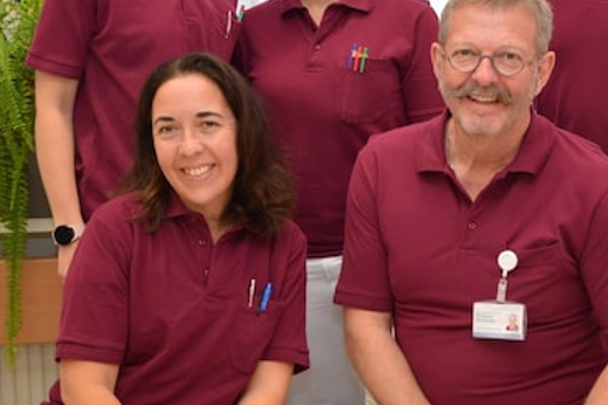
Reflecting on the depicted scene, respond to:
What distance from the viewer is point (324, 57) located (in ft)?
7.97

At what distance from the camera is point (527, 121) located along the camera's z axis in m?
2.07

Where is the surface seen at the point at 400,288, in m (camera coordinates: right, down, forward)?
(0.18, 0.16, 2.08)

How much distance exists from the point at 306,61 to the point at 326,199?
304 millimetres

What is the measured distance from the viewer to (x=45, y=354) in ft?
9.83

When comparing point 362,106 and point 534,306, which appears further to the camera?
point 362,106

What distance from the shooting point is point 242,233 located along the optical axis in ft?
6.79

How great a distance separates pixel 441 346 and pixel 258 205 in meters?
0.42

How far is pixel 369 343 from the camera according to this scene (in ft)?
6.83

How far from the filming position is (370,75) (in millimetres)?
2428

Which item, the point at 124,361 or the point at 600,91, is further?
the point at 600,91

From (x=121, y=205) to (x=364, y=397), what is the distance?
0.77 metres

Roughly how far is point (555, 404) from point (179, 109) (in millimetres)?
860

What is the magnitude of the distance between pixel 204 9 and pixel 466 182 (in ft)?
2.30

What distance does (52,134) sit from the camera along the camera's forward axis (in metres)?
2.36

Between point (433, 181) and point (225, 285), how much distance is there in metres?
0.42

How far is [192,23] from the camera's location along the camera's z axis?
237cm

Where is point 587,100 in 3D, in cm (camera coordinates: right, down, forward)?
(66, -24, 260)

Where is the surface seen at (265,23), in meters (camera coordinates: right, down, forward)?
(-0.09, -0.40, 2.53)

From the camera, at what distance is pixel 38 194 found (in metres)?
2.89

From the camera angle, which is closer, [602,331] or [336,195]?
[602,331]
